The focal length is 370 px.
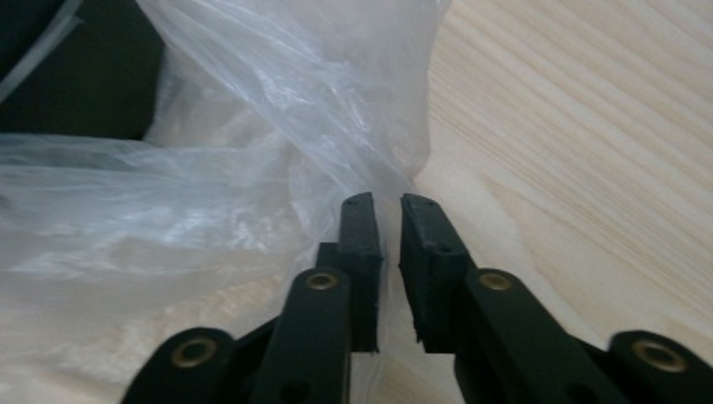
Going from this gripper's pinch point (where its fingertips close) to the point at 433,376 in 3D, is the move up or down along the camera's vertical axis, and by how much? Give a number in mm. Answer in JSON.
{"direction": "down", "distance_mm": 51}

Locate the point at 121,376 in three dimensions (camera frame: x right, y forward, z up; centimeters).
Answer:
(-7.0, 10.8, -5.2)

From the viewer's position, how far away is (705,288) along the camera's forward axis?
0.138m

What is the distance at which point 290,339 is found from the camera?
0.056m

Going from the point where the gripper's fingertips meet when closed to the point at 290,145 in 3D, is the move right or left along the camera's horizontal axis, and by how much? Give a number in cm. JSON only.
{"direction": "left", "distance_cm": 2.8}

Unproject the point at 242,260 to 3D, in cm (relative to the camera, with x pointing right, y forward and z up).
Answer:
(-3.0, 9.6, -1.5)

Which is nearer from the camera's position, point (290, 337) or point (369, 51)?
point (290, 337)

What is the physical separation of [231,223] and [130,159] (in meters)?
0.032

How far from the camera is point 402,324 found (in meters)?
0.105

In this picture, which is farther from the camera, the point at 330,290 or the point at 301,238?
the point at 301,238

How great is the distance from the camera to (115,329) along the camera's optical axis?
0.304ft

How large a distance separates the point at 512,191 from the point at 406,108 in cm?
5.1

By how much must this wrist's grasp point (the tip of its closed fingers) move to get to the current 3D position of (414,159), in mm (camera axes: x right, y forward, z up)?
(10, 4, 20)

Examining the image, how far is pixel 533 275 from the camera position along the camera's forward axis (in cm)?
13.0

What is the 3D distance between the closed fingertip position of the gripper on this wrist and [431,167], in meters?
0.029

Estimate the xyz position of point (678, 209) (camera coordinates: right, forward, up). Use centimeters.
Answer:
(12.6, 14.2, -0.3)

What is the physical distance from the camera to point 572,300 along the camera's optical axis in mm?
130

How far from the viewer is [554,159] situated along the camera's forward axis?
0.451 ft

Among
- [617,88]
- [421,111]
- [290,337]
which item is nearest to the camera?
[290,337]

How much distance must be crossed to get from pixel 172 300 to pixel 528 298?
8.3 centimetres

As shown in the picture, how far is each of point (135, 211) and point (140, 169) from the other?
1.2 centimetres

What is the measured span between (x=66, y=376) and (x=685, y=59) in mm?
252

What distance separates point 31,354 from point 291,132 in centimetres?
9.9

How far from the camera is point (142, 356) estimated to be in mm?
99

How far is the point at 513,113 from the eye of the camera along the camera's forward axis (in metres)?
0.138

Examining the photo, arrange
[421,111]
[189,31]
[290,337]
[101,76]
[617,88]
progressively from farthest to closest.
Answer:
1. [617,88]
2. [421,111]
3. [189,31]
4. [101,76]
5. [290,337]

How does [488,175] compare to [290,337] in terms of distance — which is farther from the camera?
[488,175]
